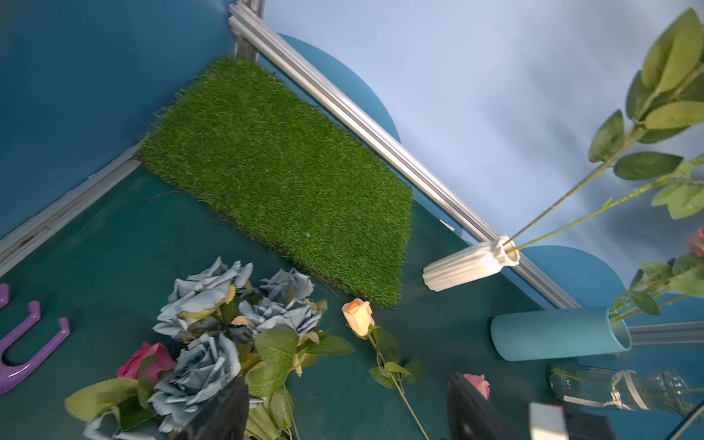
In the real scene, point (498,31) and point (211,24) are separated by 44.9 cm, point to point.
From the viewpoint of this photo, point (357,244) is 46.6 cm away.
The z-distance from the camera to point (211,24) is 40.3 cm.
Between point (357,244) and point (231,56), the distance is 42.1 cm.
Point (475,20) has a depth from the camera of 36.2 cm.
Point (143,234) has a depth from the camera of 32.6 cm.
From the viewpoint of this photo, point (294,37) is 46.9 cm away.
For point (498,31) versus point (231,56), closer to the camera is point (498,31).
